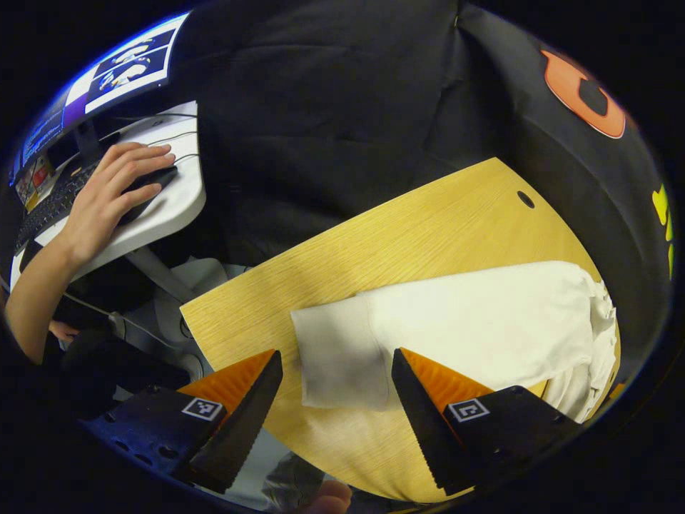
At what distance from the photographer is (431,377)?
3.88 inches

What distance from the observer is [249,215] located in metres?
0.856

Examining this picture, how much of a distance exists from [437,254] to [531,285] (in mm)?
145

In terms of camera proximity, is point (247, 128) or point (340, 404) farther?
point (247, 128)

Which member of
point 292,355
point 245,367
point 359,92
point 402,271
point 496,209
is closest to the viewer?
point 245,367

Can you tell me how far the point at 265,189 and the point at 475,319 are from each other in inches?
30.25

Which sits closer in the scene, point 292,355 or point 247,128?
point 292,355

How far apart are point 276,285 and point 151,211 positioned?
0.172 metres

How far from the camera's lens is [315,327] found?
0.566ft

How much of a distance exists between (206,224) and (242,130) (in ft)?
1.715

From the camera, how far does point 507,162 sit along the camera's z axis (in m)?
0.475

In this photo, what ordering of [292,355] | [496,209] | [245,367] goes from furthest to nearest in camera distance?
1. [496,209]
2. [292,355]
3. [245,367]

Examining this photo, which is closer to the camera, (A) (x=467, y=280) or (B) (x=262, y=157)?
(A) (x=467, y=280)

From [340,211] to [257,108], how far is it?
53.3 cm

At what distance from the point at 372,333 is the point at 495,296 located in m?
0.146

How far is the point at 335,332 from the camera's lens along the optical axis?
0.564 feet

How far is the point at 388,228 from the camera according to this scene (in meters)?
0.248

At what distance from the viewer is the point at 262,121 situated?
0.503 metres

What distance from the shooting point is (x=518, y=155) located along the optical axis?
0.428 metres

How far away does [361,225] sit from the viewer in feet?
0.799

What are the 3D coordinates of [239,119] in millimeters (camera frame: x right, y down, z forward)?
(-289, -440, 483)

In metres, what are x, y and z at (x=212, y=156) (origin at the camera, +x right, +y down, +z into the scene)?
(-0.419, -0.370, 0.584)

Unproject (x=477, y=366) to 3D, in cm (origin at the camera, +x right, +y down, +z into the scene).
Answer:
(12.5, 11.3, 16.0)
